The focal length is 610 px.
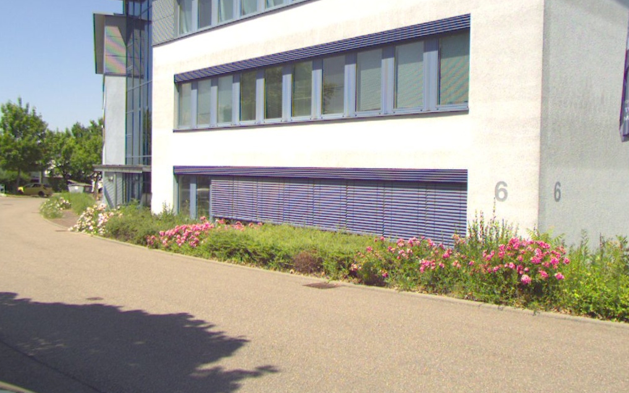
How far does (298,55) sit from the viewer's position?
17.1m

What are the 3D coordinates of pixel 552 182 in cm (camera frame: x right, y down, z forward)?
(468, -27, 1240)

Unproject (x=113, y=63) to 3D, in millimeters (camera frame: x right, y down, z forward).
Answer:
(-10057, -6449, 30090)

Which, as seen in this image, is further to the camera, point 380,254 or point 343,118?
point 343,118

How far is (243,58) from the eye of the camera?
18848mm

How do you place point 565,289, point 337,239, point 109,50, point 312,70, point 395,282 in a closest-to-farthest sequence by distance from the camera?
point 565,289 < point 395,282 < point 337,239 < point 312,70 < point 109,50

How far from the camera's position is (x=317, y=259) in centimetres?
1127

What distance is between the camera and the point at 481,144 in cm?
1309

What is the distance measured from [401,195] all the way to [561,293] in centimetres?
658

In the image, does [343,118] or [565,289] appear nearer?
[565,289]

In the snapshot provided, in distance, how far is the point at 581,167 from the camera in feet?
43.6

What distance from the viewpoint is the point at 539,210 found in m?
12.2

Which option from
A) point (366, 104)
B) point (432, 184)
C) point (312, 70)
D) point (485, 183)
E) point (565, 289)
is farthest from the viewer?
point (312, 70)

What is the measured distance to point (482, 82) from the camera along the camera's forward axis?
1301 cm

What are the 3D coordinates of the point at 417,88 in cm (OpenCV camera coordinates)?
(241, -244, 1448)

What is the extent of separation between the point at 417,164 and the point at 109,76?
20851 mm

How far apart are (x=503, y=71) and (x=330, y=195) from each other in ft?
18.6

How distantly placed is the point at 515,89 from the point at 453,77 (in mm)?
1658

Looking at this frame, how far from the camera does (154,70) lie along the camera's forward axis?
22.9 meters

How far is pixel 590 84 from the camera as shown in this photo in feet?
44.0

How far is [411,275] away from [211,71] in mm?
12685

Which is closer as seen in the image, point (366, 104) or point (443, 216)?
point (443, 216)

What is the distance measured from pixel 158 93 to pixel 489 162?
45.9ft
